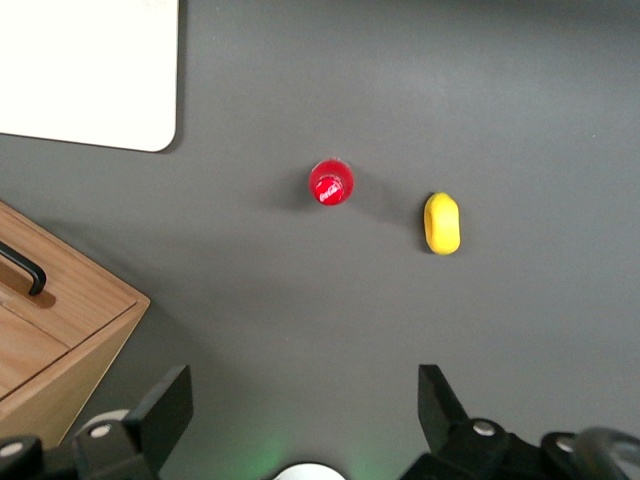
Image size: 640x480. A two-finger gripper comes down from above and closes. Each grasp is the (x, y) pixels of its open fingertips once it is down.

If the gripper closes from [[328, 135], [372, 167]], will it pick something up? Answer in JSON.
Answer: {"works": false, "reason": "misses"}

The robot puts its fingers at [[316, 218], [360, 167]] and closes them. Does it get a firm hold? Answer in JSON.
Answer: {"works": true}

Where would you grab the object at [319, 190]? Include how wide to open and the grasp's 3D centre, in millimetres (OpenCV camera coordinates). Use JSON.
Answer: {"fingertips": [[305, 178], [352, 181]], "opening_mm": 48, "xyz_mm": [4, -61, 392]}

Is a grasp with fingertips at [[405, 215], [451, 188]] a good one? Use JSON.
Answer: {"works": false, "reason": "slips"}

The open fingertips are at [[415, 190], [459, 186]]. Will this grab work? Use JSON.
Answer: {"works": false, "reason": "slips"}

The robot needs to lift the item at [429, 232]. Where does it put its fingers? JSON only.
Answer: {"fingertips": [[418, 224], [461, 220]]}

